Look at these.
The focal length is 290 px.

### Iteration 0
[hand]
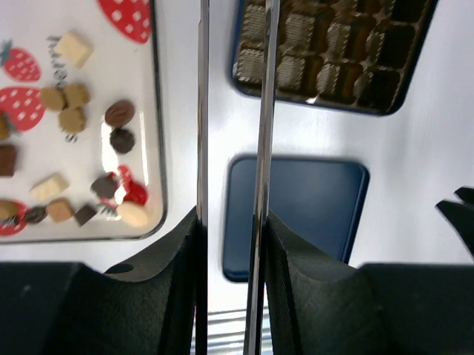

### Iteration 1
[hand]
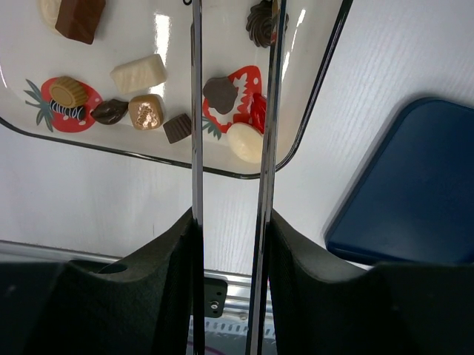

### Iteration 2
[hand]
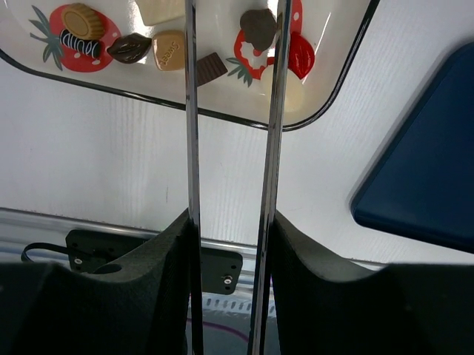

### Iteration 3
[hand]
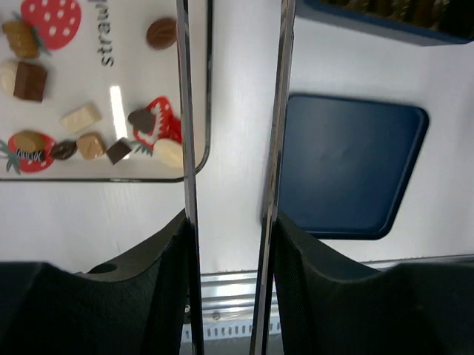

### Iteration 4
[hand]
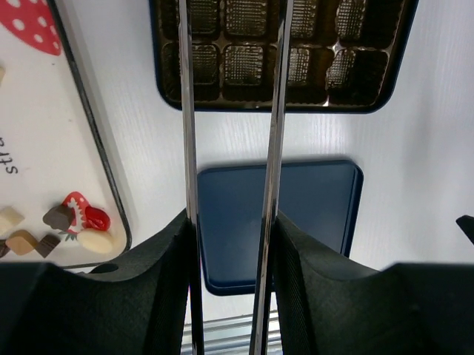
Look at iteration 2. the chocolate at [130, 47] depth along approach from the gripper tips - 12.4 centimeters
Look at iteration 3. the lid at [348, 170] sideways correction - Right: 14.5 centimeters
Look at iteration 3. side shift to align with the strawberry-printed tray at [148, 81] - Left: 8.7 centimeters
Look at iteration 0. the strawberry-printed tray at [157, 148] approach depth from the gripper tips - 16.4 centimeters
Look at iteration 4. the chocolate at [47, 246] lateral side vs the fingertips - Left
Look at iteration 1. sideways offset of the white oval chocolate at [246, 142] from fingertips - Right: 1.2 centimeters
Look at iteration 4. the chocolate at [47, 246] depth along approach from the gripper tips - 6.8 centimeters
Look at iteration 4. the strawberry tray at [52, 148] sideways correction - Left: 17.9 centimeters
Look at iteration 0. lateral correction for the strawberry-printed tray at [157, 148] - Left: 8.9 centimeters
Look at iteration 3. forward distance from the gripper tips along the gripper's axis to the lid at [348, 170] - 16.0 centimeters
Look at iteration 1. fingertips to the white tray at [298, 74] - 13.2 centimeters
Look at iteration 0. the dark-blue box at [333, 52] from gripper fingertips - 22.7 centimeters
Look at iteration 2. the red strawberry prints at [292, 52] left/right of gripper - Right
